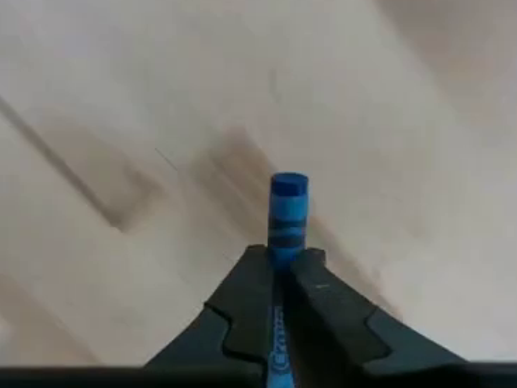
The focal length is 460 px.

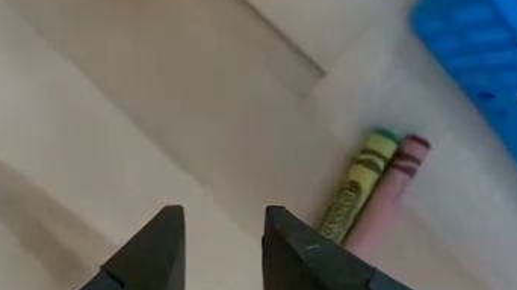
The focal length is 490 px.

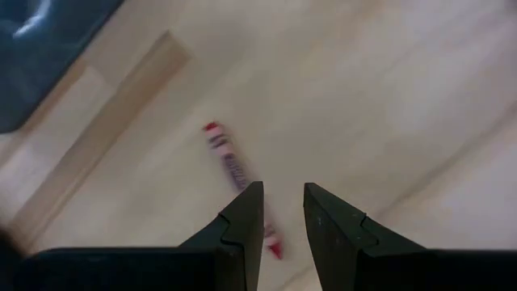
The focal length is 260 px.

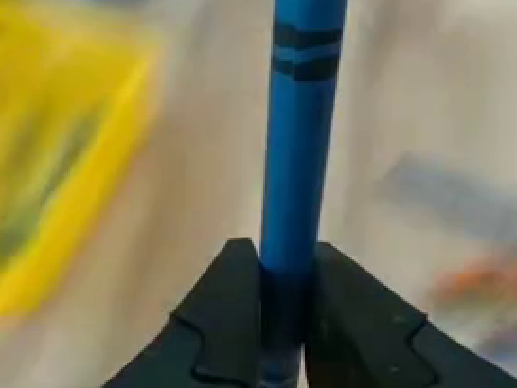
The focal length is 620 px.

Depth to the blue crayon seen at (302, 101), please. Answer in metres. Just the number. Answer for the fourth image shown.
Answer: 0.076
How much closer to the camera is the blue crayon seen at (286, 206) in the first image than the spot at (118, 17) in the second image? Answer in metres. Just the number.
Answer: 0.058
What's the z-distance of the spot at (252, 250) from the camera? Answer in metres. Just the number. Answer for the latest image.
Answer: 0.103
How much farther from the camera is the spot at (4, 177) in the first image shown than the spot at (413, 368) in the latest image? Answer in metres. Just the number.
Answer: 0.050
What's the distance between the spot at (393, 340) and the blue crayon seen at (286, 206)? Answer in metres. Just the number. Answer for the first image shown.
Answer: 0.041
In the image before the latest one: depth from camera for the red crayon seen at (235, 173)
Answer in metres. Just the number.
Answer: 0.159
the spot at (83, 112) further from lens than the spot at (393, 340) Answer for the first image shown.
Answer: Yes.
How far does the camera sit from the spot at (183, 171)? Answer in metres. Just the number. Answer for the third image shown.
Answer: 0.166
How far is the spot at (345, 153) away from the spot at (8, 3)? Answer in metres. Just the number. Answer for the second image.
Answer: 0.123
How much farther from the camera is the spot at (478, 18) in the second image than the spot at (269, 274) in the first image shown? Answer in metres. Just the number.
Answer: 0.045
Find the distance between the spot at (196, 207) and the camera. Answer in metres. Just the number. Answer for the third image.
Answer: 0.168
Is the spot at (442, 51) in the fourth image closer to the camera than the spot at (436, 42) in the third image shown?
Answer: No.
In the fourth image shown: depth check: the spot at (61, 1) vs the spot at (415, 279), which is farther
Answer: spot at (61, 1)
